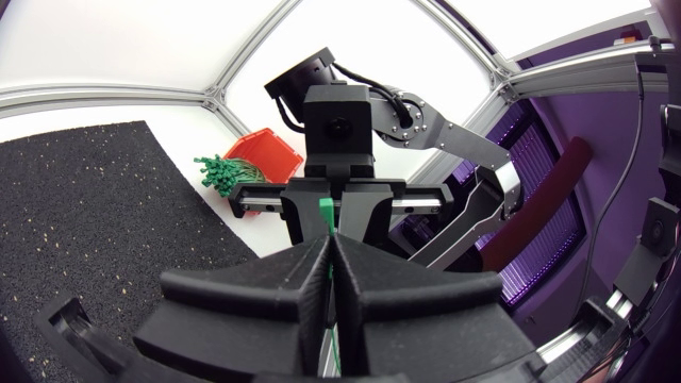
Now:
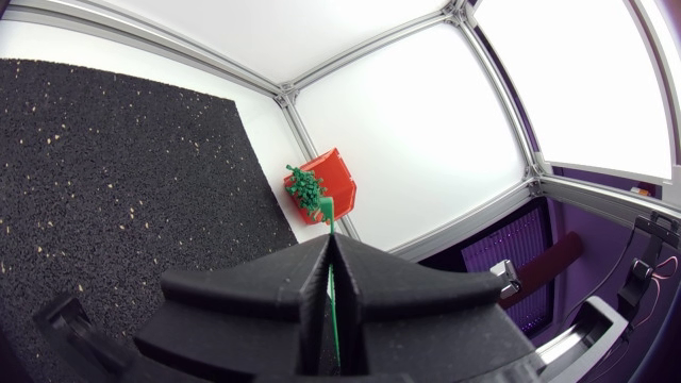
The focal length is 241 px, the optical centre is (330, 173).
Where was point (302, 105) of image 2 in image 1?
[231, 101]
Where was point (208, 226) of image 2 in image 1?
[113, 236]
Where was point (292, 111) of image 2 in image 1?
[223, 110]
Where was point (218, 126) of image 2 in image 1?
[126, 147]
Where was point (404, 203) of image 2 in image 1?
hidden
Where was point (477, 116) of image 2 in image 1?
[411, 40]
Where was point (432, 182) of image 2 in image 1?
hidden
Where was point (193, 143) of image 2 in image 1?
[97, 168]
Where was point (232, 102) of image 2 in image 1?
[142, 122]
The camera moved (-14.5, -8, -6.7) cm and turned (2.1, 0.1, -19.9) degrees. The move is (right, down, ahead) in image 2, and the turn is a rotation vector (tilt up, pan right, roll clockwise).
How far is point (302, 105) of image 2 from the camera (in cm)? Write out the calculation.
In image 1: (231, 101)
Lens distortion: too large to triangulate
Depth ≈ 86.6 cm
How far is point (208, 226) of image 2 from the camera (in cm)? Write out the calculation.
In image 1: (113, 236)
Lens distortion: too large to triangulate
Depth ≈ 28.3 cm
